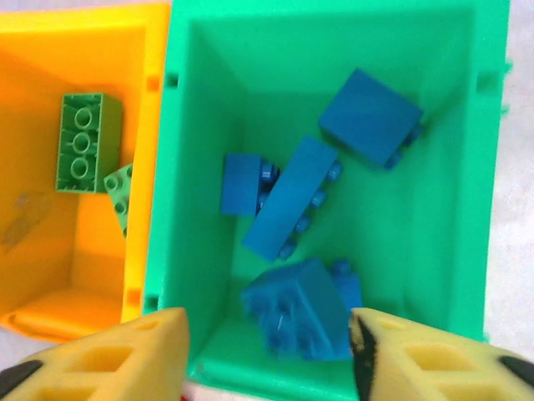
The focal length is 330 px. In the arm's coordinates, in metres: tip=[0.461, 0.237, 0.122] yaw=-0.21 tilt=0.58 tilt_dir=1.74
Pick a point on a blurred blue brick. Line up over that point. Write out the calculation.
Blurred blue brick: at (304, 311)
Where the gripper would land: (294, 292)
Gap right in the picture ≈ 0.004 m
Gap up in the picture ≈ -0.008 m
Picture right, in the arm's axes = (cos(yaw), sin(yaw)) = (cos(-0.21), sin(-0.21)) = (0.978, -0.208)
Picture up, in the arm's axes = (-sin(yaw), cos(yaw)) = (0.208, 0.978)
Move = gap right × picture right + gap up × picture up = 0.004 × (0.978, -0.208) + (-0.008) × (0.208, 0.978) = (0.002, -0.009) m
Goal = tip + move = (0.461, 0.237) + (0.002, -0.009) = (0.463, 0.228) m
Length of the move = √(0.002² + (-0.009)²) = 0.009 m
Lined up before moving (within 0.02 m)? 0.009 < 0.02, so yes
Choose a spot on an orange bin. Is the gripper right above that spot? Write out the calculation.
Orange bin: at (50, 50)
Where the gripper would land: (294, 292)
Gap right in the picture ≈ -0.127 m
Gap up in the picture ≈ 0.123 m
Picture right, in the arm's axes = (cos(yaw), sin(yaw)) = (cos(-0.21), sin(-0.21)) = (0.978, -0.208)
Picture up, in the arm's axes = (-sin(yaw), cos(yaw)) = (0.208, 0.978)
Move = gap right × picture right + gap up × picture up = -0.127 × (0.978, -0.208) + 0.123 × (0.208, 0.978) = (-0.099, 0.147) m
Goal = tip + move = (0.461, 0.237) + (-0.099, 0.147) = (0.362, 0.384) m
Length of the move = √((-0.099)² + 0.147²) = 0.177 m
Lined up (within 0.02 m)? 0.177 ≥ 0.02, so no
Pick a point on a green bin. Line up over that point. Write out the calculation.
Green bin: at (250, 50)
Where the gripper would land: (294, 292)
Gap right in the picture ≈ -0.018 m
Gap up in the picture ≈ 0.110 m
Picture right, in the arm's axes = (cos(yaw), sin(yaw)) = (cos(-0.21), sin(-0.21)) = (0.978, -0.208)
Picture up, in the arm's axes = (-sin(yaw), cos(yaw)) = (0.208, 0.978)
Move = gap right × picture right + gap up × picture up = -0.018 × (0.978, -0.208) + 0.110 × (0.208, 0.978) = (0.005, 0.111) m
Goal = tip + move = (0.461, 0.237) + (0.005, 0.111) = (0.466, 0.348) m
Length of the move = √(0.005² + 0.111²) = 0.111 m
Lined up before moving (within 0.02 m)? 0.111 ≥ 0.02, so no
